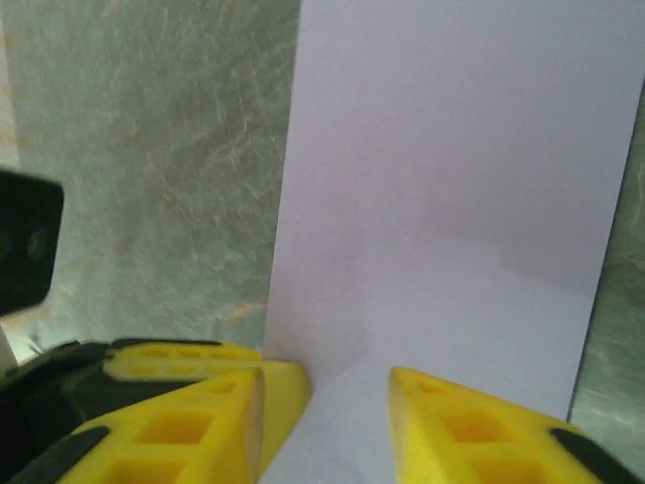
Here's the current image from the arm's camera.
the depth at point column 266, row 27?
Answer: ~18.9 cm
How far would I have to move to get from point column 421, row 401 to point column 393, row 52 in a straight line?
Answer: ~12.3 cm
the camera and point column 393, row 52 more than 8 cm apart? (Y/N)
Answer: Y
